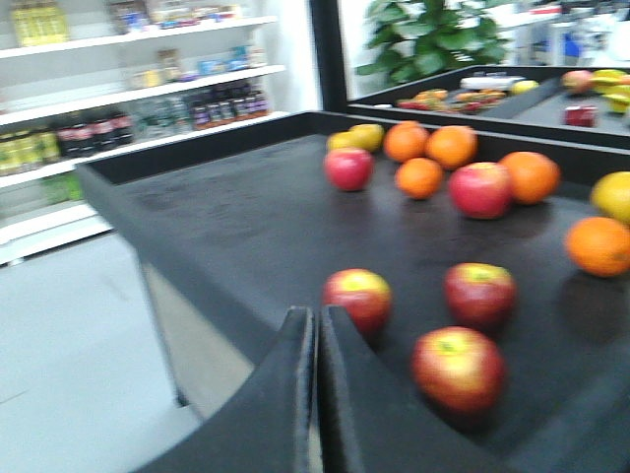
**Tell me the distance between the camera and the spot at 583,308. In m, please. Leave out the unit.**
0.569

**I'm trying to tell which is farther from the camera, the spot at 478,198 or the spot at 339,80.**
spot at 339,80

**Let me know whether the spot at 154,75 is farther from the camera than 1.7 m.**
yep

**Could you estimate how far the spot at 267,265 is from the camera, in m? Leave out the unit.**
0.749

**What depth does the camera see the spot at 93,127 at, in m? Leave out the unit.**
2.686

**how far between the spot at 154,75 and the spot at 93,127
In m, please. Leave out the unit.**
0.454

